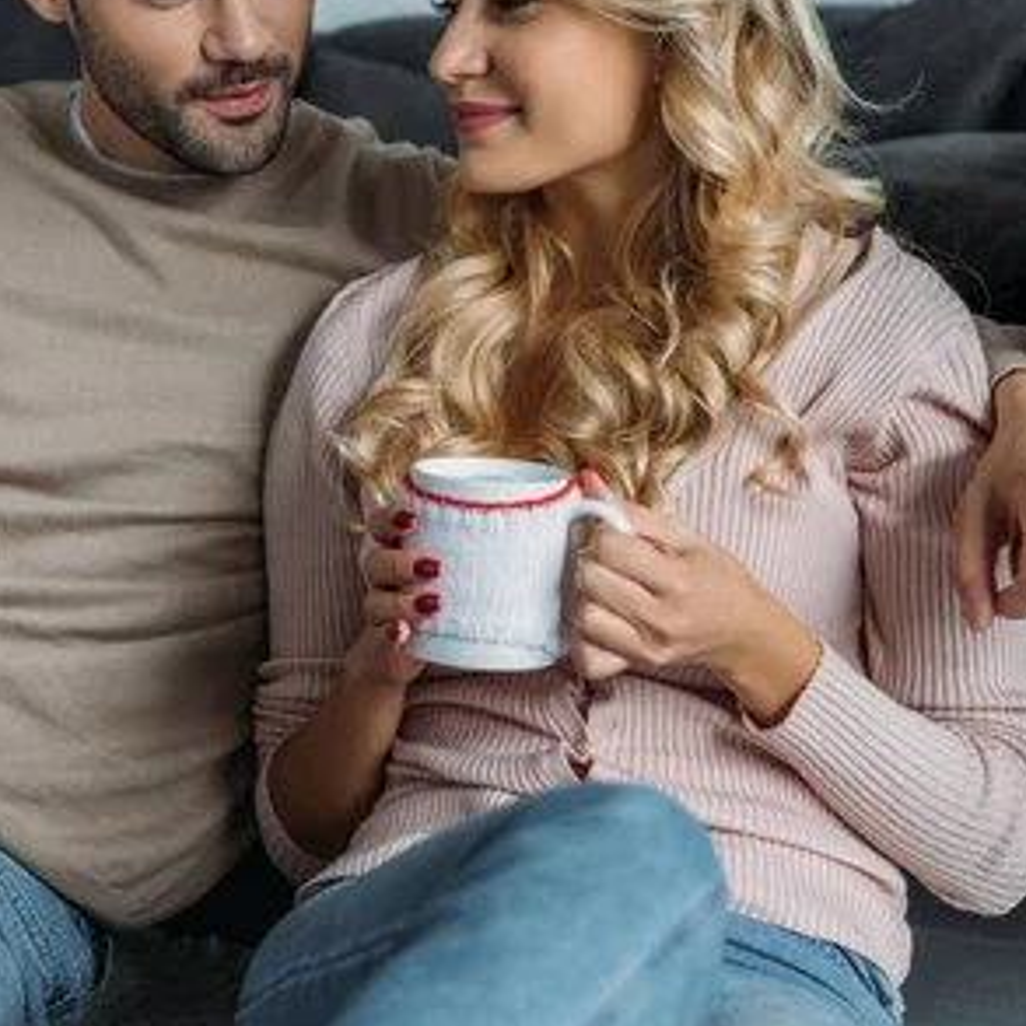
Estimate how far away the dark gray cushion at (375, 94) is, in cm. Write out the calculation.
Edges: (299, 82), (451, 126)
Physical size ≈ 14.4 cm
Size in the image = √((451 - 299)² + (126 - 82)²) = 158 px
Focal length ≈ 2460 px
Depth = focal length · physical size / size in the image = 2460 · 14.4 / 158 = 224.2 cm
